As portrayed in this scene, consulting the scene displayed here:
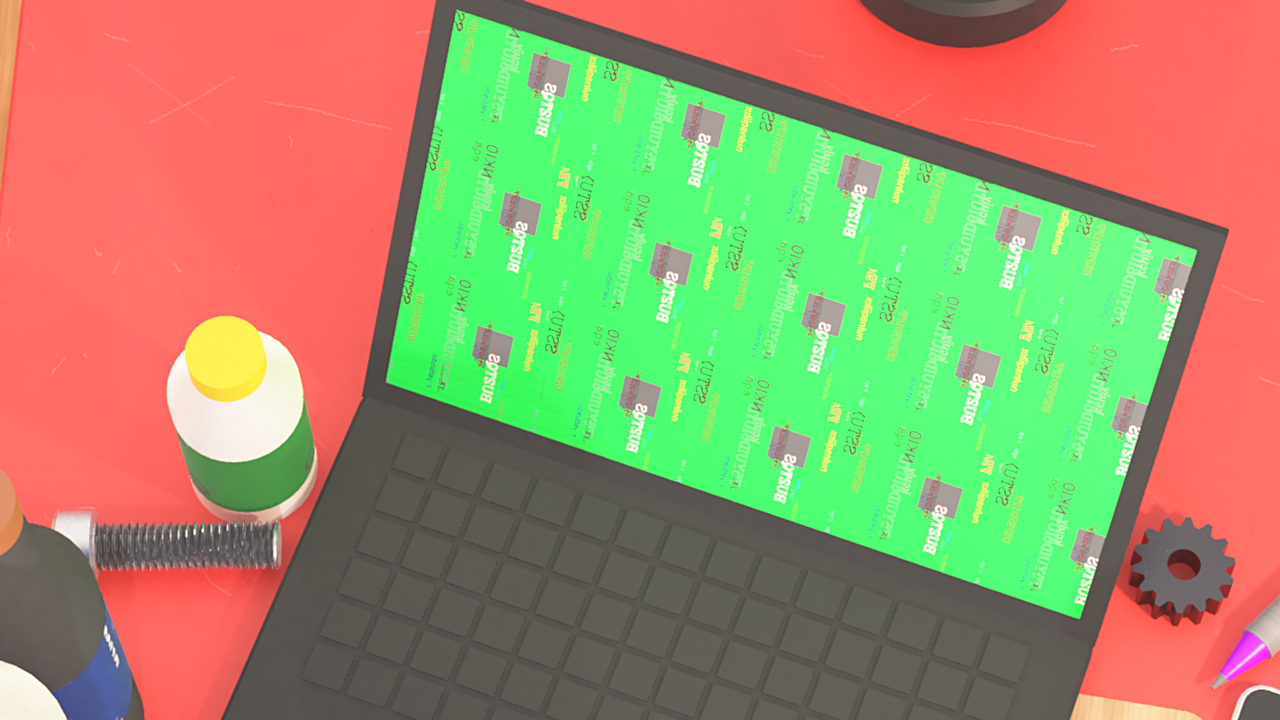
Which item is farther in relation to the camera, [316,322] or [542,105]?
[316,322]

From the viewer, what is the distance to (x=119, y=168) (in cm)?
163.7

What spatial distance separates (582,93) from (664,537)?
18.8 cm

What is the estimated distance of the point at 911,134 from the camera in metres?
1.449

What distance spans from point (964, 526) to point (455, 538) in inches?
7.95

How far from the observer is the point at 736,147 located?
1473mm

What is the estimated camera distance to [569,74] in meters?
1.479

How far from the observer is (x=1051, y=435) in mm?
1492

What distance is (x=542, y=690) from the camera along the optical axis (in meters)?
1.525

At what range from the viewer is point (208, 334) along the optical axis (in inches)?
58.32

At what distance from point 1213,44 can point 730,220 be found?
28.0 cm

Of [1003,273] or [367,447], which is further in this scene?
[367,447]

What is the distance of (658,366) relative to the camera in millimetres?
1530

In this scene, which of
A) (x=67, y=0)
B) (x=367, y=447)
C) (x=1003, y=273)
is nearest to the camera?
(x=1003, y=273)

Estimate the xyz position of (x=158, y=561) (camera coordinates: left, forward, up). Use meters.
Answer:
(0.191, 1.547, -0.080)

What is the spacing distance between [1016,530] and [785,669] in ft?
0.345

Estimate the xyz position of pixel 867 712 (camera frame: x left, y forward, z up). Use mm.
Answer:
(-88, 1520, -137)

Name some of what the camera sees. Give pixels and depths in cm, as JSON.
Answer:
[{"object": "gear", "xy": [1173, 589], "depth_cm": 153.9}, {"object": "bottle", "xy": [242, 422], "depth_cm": 149.2}]
